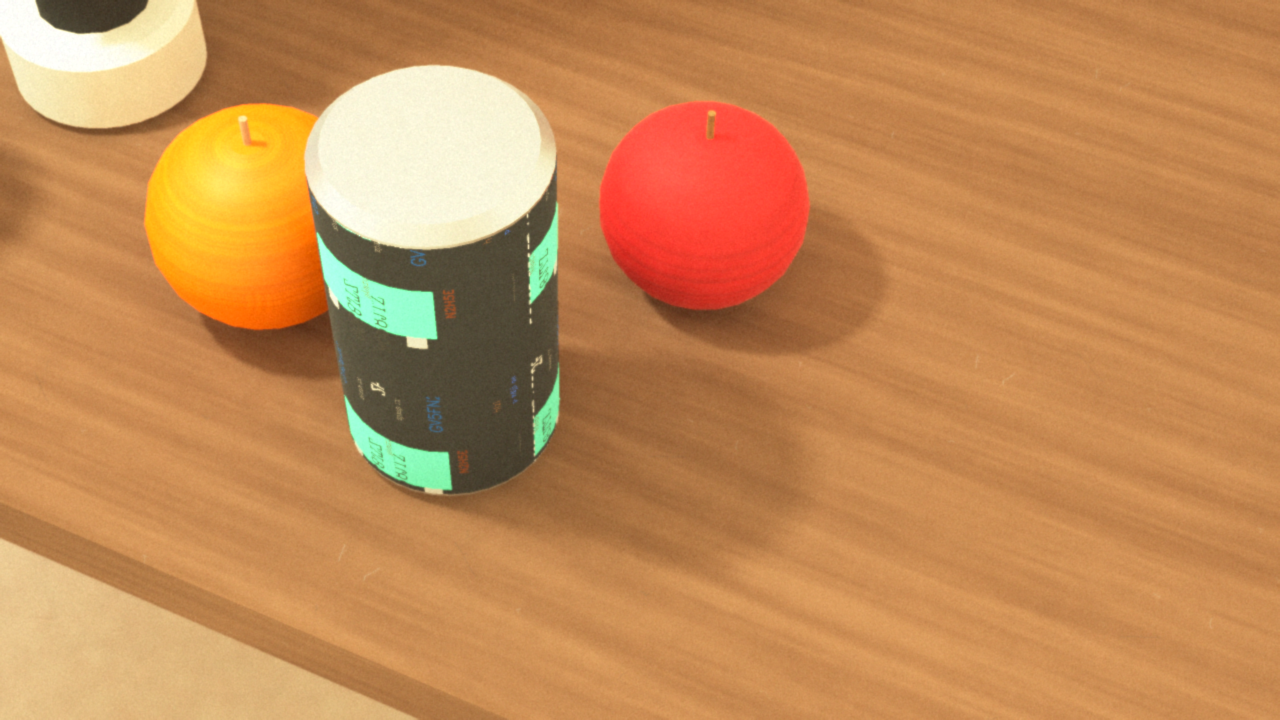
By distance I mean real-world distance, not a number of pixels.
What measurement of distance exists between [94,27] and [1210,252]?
0.392m

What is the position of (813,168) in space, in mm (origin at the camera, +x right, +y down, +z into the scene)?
(62, -68, 633)

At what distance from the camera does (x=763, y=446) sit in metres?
0.558

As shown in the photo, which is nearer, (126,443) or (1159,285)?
(126,443)

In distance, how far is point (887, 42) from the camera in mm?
674

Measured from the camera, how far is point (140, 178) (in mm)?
620

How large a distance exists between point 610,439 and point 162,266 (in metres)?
0.149

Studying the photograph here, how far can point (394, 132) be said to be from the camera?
467mm

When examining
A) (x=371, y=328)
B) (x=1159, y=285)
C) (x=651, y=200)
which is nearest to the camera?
(x=371, y=328)

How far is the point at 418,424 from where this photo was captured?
0.510 m

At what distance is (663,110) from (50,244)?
213 millimetres

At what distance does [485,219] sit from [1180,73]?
33.3cm

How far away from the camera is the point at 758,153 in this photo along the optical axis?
55.3 cm

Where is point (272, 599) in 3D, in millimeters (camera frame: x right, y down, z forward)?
(-107, 70, 520)

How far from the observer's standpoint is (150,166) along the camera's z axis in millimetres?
624

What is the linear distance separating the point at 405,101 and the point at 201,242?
0.320 feet

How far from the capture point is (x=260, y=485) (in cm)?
54.4

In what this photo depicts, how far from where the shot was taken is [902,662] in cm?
51.3

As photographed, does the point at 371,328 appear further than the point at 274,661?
No

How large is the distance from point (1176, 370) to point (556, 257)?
21.8cm

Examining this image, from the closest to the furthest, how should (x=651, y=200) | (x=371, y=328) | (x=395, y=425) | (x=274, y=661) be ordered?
(x=371, y=328)
(x=395, y=425)
(x=651, y=200)
(x=274, y=661)

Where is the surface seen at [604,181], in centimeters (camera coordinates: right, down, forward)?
(-1.1, -5.7, 57.0)
